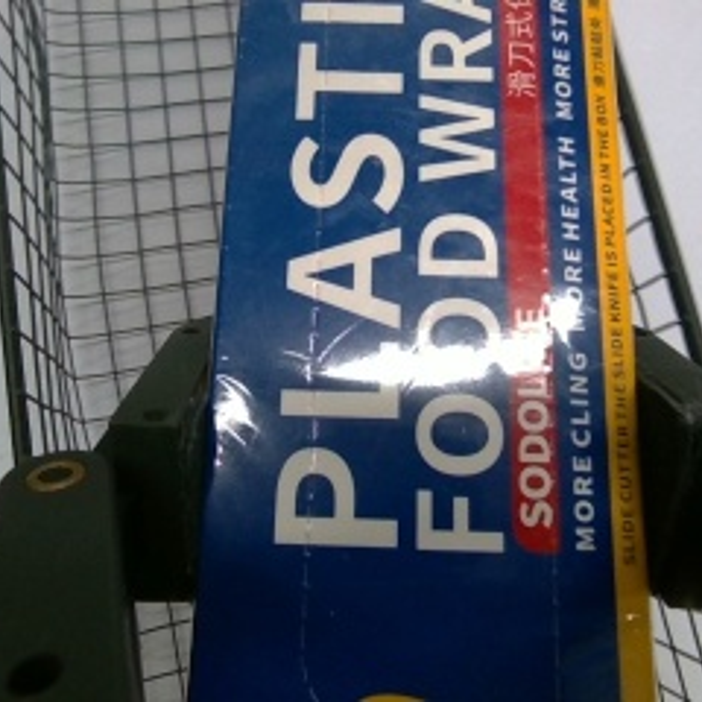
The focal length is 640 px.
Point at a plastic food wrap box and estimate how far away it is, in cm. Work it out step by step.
Pixel: (422, 551)
Edge pixels: (214, 351), (630, 351)
Apparent size = 630 - 214 = 416 px
Real size ≈ 5.3 cm
Depth = focal length · real size / apparent size = 640 · 5.3 / 416 = 8.2 cm
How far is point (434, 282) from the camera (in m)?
0.08
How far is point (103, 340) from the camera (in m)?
0.21
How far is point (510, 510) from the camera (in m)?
0.08
